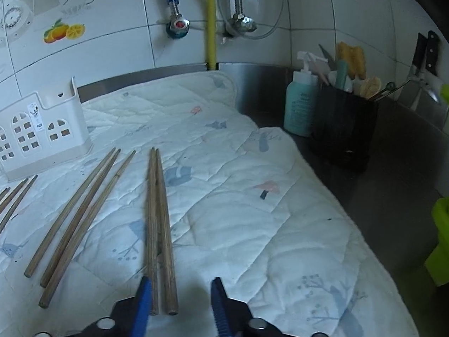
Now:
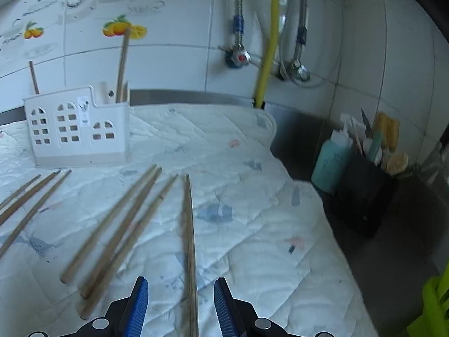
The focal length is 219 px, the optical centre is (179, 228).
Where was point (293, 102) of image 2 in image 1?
[248, 56]
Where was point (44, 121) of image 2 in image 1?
[3, 136]
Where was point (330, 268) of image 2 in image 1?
[314, 207]
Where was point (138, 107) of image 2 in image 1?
[93, 100]
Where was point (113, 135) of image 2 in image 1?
[68, 131]
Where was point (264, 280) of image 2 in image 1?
[231, 232]
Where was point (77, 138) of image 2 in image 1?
[37, 144]
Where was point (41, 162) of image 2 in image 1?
[11, 176]
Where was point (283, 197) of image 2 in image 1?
[249, 146]
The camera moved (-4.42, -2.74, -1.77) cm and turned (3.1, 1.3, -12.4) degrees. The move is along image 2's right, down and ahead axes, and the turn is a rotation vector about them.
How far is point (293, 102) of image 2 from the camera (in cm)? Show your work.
Match in image 1: (248, 56)
Lens distortion: too large to triangulate
Estimated depth: about 40.3 cm
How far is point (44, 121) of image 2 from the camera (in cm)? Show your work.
Match in image 1: (3, 136)
Lens distortion: too large to triangulate
Estimated depth: about 29.1 cm
